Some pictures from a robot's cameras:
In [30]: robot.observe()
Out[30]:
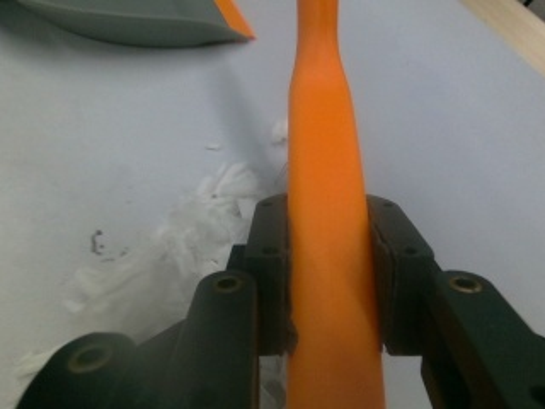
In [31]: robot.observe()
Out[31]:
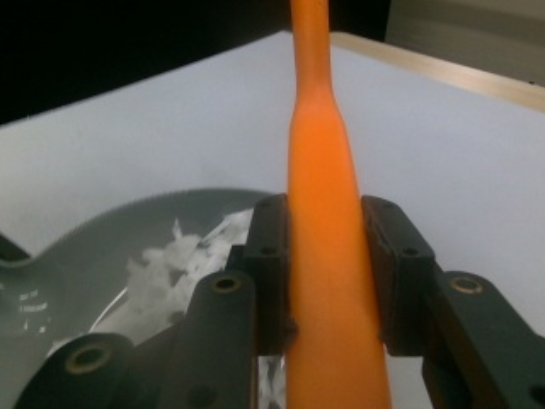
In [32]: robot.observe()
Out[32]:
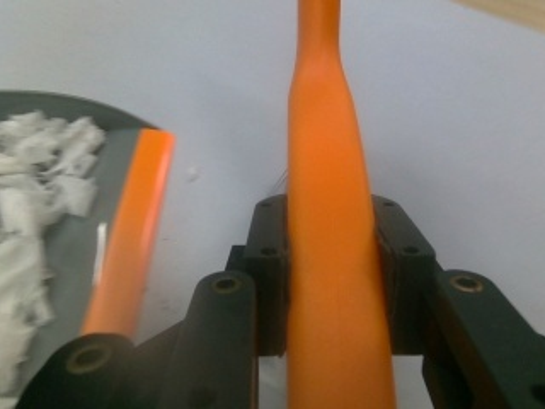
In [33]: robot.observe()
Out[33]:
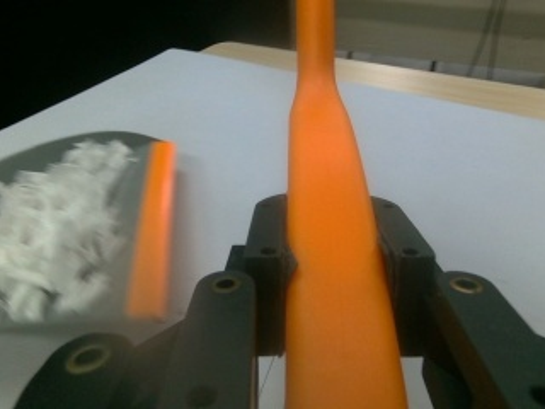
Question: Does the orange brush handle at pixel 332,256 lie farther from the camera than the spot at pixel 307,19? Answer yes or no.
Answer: no

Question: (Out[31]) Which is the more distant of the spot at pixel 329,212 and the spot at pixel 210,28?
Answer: the spot at pixel 210,28

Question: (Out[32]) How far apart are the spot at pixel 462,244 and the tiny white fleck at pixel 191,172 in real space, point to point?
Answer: 0.132 m

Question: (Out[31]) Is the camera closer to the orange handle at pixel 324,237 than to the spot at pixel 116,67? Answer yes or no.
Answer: yes

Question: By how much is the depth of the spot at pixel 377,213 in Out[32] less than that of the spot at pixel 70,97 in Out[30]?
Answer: 0.113 m

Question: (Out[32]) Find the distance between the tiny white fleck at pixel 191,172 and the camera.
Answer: 0.187 m

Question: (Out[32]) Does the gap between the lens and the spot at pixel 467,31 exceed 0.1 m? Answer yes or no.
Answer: yes

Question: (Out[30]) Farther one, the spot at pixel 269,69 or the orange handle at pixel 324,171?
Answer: the spot at pixel 269,69

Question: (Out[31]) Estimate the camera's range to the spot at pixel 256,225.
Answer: 0.093 m

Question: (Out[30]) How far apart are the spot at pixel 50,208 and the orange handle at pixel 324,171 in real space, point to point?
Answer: 0.141 m

